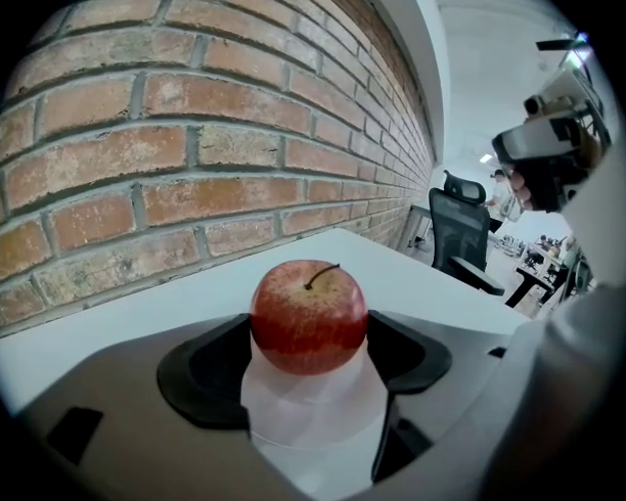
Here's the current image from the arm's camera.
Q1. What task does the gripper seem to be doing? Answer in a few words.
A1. Gripping an apple

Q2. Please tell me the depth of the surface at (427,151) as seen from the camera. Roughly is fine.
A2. 110 cm

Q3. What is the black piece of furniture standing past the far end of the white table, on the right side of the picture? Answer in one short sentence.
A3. It is an office chair with a headrest.

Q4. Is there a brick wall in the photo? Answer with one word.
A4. Yes

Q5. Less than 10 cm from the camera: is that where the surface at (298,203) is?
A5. no

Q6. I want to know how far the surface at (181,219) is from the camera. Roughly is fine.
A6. 14 cm

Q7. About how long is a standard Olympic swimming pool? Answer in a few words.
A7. About 50 metres

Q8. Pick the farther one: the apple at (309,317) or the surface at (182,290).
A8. the surface at (182,290)

